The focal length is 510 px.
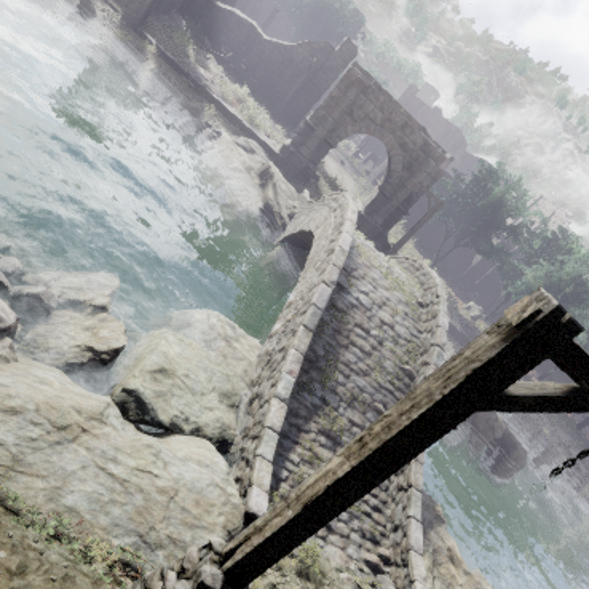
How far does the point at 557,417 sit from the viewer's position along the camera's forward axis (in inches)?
1541

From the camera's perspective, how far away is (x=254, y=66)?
123 feet

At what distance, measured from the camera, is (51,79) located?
64.9 feet

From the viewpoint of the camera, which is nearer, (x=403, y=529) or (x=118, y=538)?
(x=118, y=538)

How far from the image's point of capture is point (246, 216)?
70.8ft

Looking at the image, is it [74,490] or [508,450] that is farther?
[508,450]

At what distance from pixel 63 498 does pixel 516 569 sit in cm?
1899

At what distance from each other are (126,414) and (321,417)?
4.67 m

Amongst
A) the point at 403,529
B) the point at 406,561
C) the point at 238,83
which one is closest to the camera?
the point at 406,561

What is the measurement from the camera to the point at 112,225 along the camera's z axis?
15.1 meters

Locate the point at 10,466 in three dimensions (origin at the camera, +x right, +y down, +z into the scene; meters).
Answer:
(-3.24, 1.97, 5.61)

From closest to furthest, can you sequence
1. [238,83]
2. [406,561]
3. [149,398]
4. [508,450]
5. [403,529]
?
[149,398]
[406,561]
[403,529]
[508,450]
[238,83]

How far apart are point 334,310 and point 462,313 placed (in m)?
26.9

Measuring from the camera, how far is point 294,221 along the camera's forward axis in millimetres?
21883

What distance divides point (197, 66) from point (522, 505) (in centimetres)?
2780

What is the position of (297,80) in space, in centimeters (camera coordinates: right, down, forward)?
(17, -1459, 3619)

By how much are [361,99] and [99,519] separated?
86.3 feet

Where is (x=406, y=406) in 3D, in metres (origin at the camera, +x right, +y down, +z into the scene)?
(0.83, 0.84, 3.77)

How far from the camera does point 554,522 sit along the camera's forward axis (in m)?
26.7

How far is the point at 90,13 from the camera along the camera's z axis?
24.1 m

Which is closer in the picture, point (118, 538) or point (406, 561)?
point (118, 538)

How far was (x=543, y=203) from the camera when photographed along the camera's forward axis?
213 ft

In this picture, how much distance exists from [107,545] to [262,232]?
1785 cm
